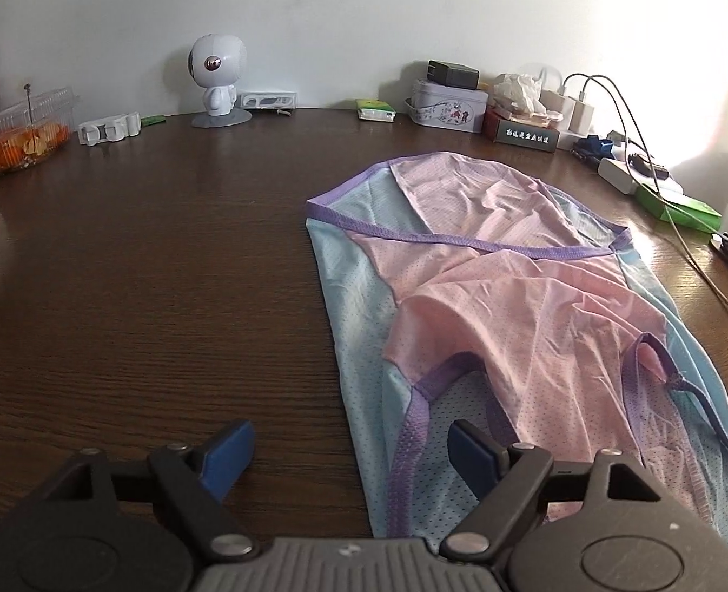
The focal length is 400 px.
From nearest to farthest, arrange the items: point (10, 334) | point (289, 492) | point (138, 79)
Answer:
point (289, 492), point (10, 334), point (138, 79)

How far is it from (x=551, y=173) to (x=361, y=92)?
0.325 m

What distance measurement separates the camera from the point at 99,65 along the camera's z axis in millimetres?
482

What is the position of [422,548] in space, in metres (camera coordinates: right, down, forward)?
(0.010, 0.041, 0.057)

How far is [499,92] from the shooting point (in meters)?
0.546

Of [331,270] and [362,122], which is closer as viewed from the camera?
[331,270]

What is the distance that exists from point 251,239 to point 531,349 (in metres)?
0.200

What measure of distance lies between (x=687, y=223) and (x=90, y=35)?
0.962 metres

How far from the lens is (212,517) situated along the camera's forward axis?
63mm

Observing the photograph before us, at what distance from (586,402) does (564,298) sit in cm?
7.8

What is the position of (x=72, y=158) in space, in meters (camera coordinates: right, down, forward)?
(-0.394, -0.198, 0.423)

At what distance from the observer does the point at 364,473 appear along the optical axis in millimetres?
153

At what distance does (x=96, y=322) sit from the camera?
0.203 m

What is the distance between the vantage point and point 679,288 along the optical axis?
0.306 meters

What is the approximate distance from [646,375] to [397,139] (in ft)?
1.324

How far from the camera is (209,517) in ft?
0.207

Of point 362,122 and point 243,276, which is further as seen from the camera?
point 362,122

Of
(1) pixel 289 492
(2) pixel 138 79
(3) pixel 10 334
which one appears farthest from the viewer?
(2) pixel 138 79

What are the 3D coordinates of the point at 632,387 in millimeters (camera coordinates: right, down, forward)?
(162, 51, 199)

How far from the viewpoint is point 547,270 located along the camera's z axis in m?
0.278

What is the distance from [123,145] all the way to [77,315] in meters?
0.363

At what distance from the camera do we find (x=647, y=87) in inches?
22.61

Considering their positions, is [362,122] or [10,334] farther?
[362,122]
